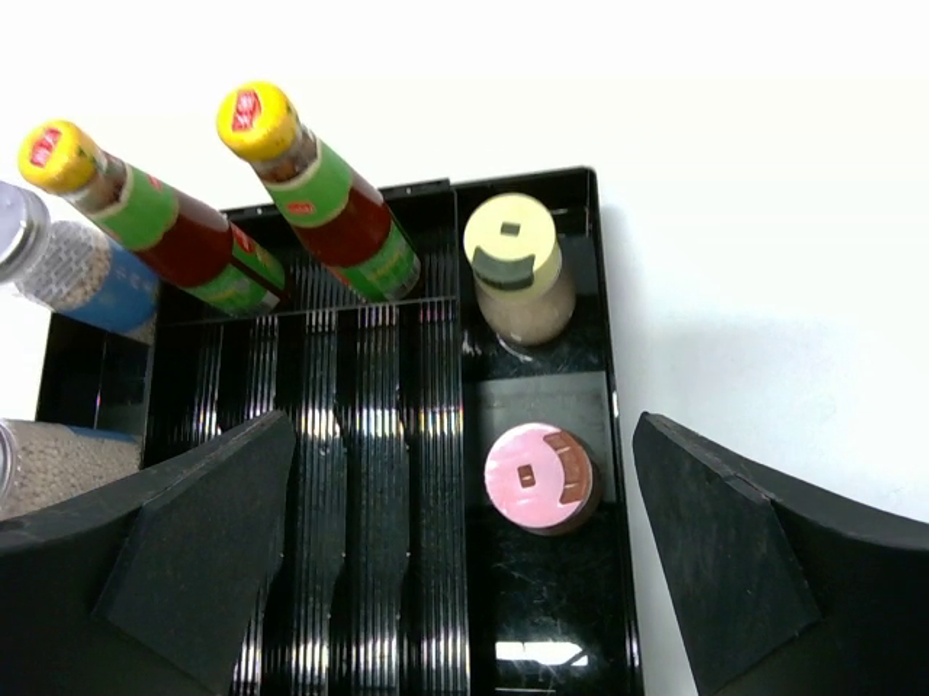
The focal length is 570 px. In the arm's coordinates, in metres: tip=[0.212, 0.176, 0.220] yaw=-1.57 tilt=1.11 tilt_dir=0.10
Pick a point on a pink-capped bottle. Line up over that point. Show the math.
Pink-capped bottle: at (537, 479)
Spot straight below the gripper: (513, 452)
Gap right in the image ≈ 0.010 m
Gap up in the image ≈ -0.012 m
Image right, in the arm's axes = (cos(yaw), sin(yaw)) = (cos(-1.57), sin(-1.57)) = (0.001, -1.000)
Image up, in the arm's axes = (-sin(yaw), cos(yaw)) = (1.000, 0.001)
Move = gap right × image right + gap up × image up = 0.010 × (0.001, -1.000) + (-0.012) × (1.000, 0.001) = (-0.012, -0.010) m
Target = tip + move = (0.212, 0.176) + (-0.012, -0.010) = (0.200, 0.166) m
Length of the move = √((-0.012)² + (-0.010)²) = 0.016 m
Already lined up (within 0.02 m)? 0.016 < 0.02, so yes
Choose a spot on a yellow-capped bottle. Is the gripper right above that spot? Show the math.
Yellow-capped bottle: at (516, 276)
Spot straight below the gripper: (513, 452)
Gap right in the image ≈ 0.003 m
Gap up in the image ≈ 0.086 m
Image right, in the arm's axes = (cos(yaw), sin(yaw)) = (cos(-1.57), sin(-1.57)) = (0.001, -1.000)
Image up, in the arm's axes = (-sin(yaw), cos(yaw)) = (1.000, 0.001)
Move = gap right × image right + gap up × image up = 0.003 × (0.001, -1.000) + 0.086 × (1.000, 0.001) = (0.086, -0.003) m
Target = tip + move = (0.212, 0.176) + (0.086, -0.003) = (0.298, 0.173) m
Length of the move = √(0.086² + (-0.003)²) = 0.086 m
Lined up (within 0.02 m)? 0.086 ≥ 0.02, so no
